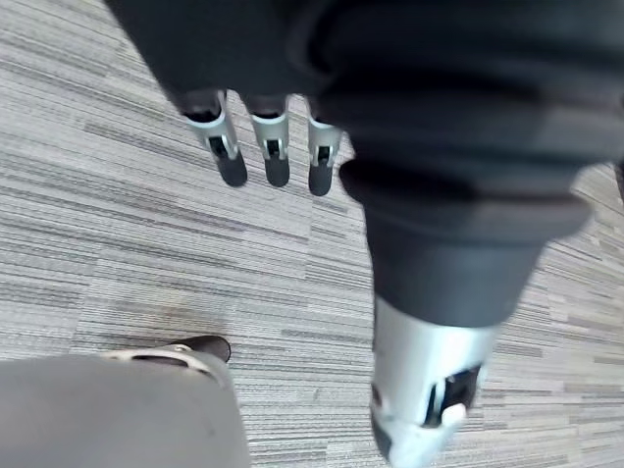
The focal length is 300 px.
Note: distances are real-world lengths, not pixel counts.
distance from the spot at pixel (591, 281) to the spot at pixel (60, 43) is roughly 148.5cm
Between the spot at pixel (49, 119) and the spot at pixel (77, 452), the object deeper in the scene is the spot at pixel (49, 119).
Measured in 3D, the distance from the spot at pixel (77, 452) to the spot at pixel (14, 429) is 2.5cm.
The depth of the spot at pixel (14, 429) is 11.3cm.
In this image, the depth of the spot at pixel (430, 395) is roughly 6.6cm.
